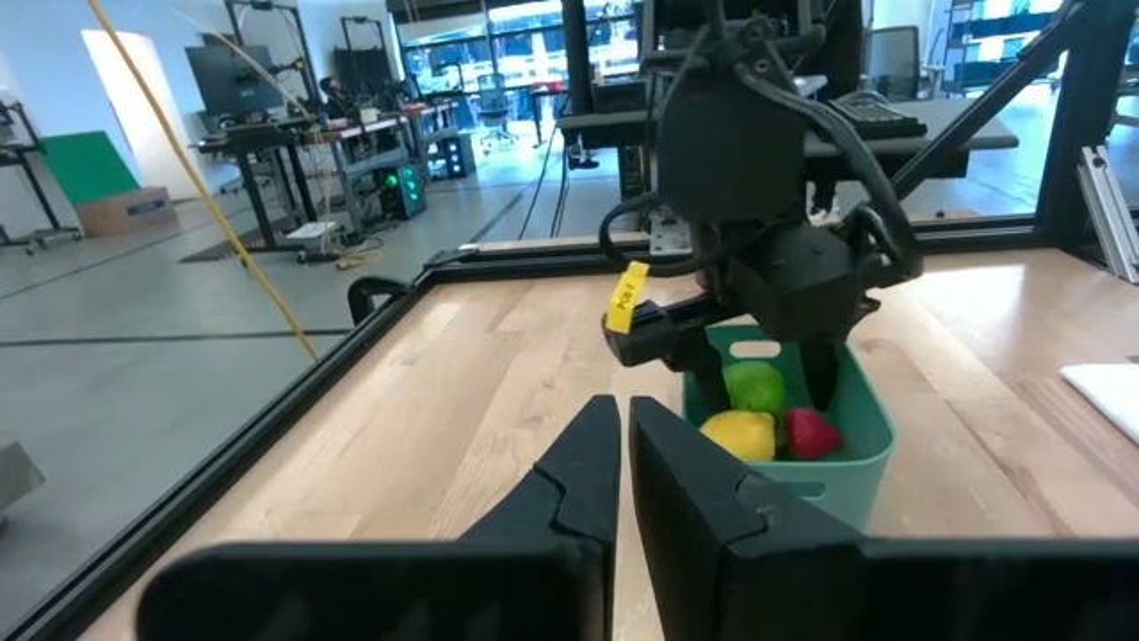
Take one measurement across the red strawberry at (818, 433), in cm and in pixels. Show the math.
True size ≈ 2.9 cm
Edges: (787, 433), (839, 433)
Size in pixels = 839 - 787 = 52 px
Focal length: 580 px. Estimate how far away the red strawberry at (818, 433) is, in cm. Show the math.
Distance = focal length * true size / size in pixels = 580 * 2.9 / 52 = 32.3 cm
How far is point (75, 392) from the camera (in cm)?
240.7
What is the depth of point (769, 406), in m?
0.350
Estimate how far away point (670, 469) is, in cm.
7.7
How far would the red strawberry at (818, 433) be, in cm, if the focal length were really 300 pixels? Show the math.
Distance = focal length * true size / size in pixels = 300 * 2.9 / 52 = 16.7 cm
